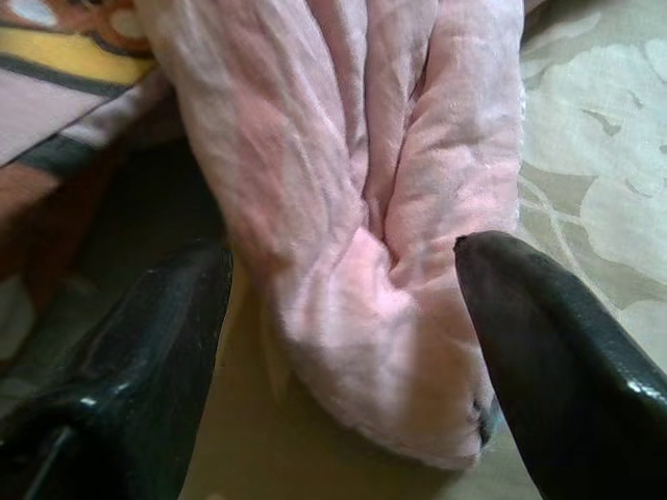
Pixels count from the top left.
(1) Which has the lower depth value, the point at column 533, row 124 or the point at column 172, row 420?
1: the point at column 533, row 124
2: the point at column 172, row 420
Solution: 2
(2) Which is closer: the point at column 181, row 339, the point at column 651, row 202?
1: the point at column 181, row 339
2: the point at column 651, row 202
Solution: 1
